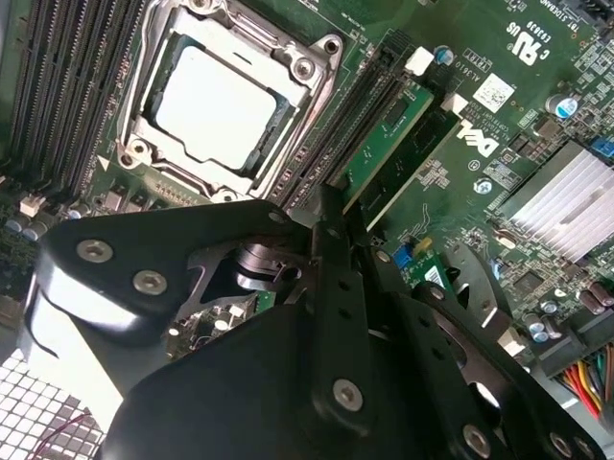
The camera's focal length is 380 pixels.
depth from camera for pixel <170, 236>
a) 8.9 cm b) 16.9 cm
a
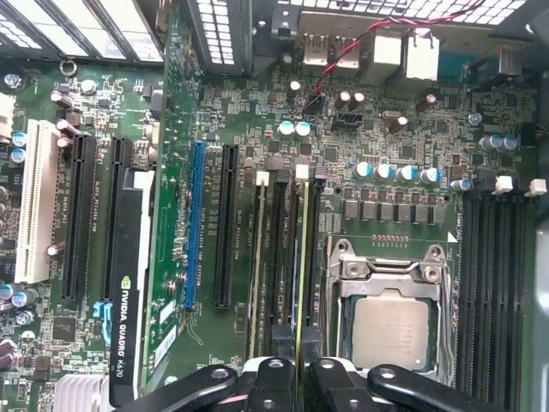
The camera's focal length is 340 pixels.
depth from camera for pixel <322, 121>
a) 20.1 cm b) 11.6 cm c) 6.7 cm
a
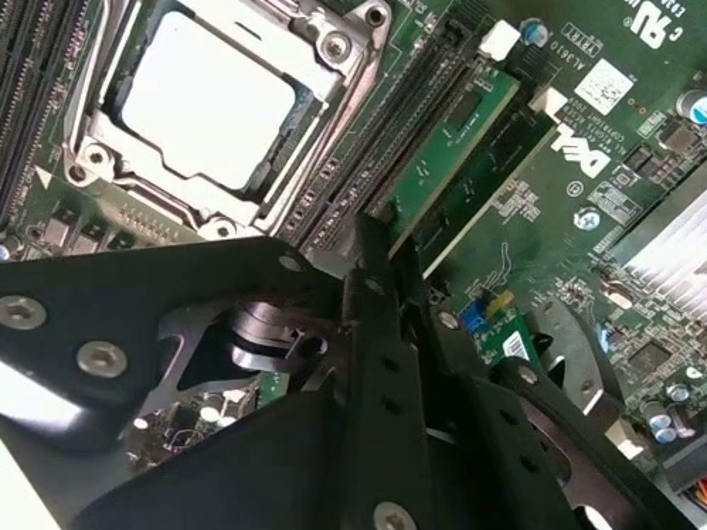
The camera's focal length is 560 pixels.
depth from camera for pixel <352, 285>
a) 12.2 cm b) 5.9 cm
a
